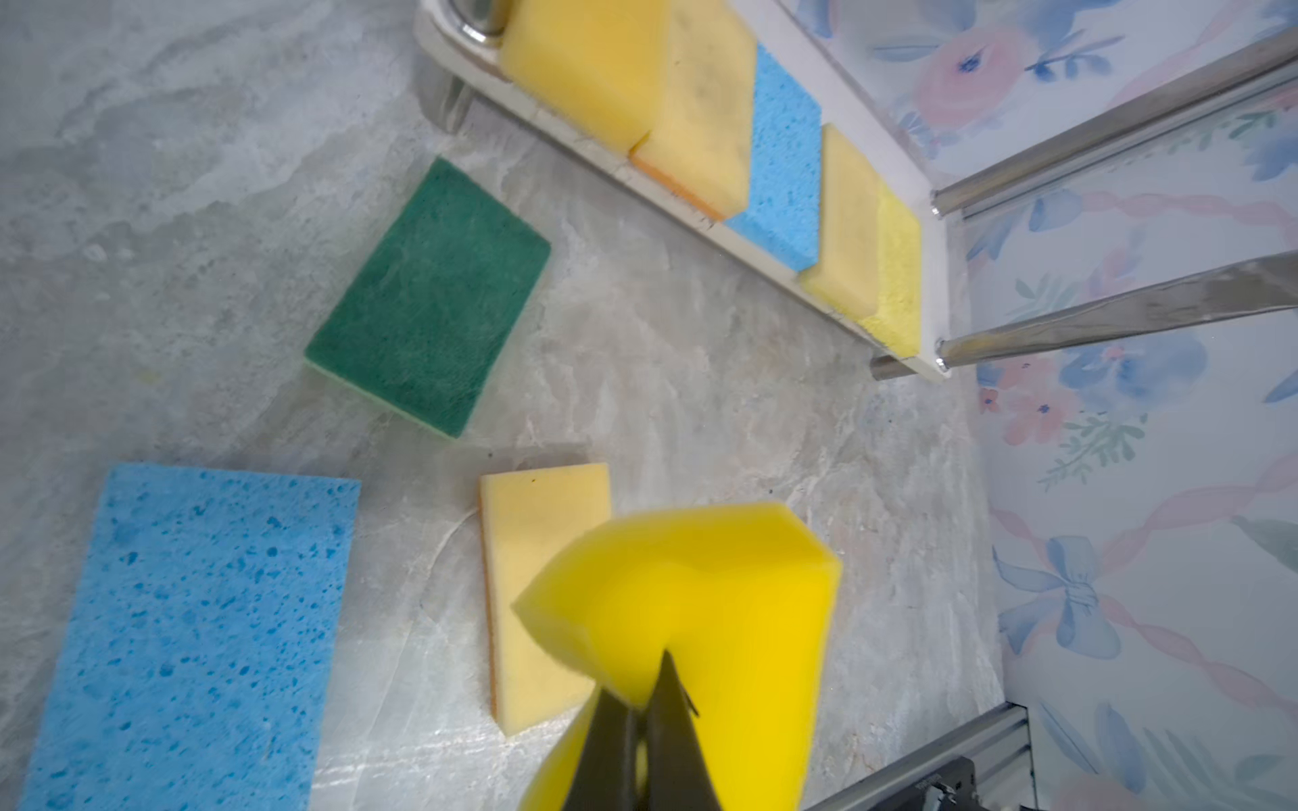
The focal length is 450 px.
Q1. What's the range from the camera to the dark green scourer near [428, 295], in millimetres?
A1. 217 mm

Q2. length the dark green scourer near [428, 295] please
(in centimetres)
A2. 11.4 cm

